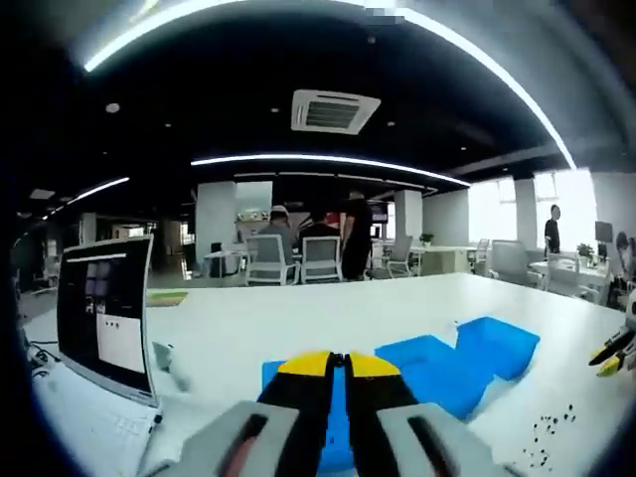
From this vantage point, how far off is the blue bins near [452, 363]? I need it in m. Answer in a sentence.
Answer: Its depth is about 0.28 metres.
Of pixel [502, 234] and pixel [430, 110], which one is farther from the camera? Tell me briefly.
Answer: Farther: pixel [502, 234]
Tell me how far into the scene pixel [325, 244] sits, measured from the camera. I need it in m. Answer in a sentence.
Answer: The camera is 2.48 metres from pixel [325, 244].
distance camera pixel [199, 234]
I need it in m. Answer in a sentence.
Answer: Pixel [199, 234] sits about 4.16 metres away.
